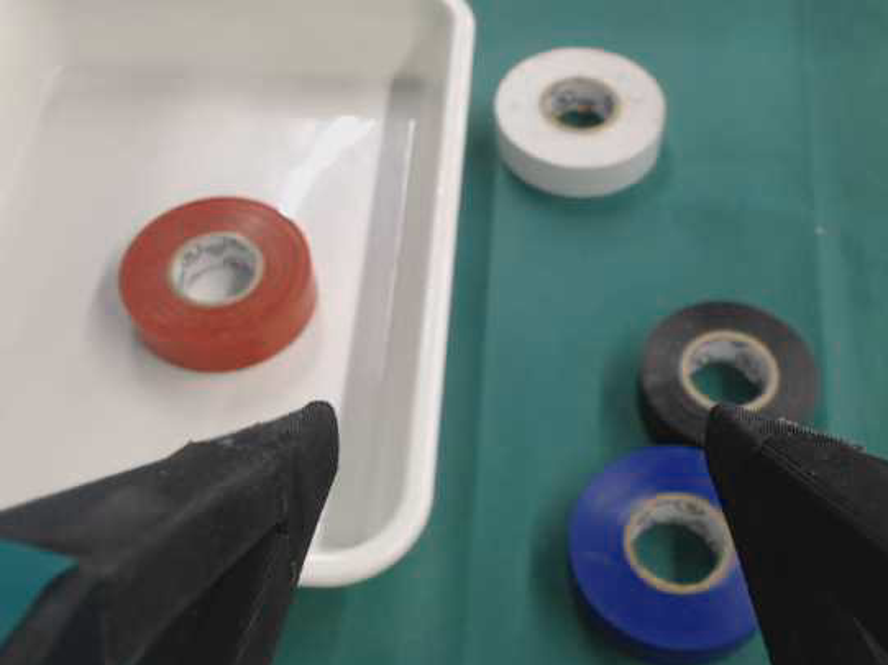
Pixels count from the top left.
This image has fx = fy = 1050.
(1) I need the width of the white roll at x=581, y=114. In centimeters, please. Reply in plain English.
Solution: Around 7.4 cm, I'd say.
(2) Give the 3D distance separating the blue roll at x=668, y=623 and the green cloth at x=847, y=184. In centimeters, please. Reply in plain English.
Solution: I get 23.5 cm.
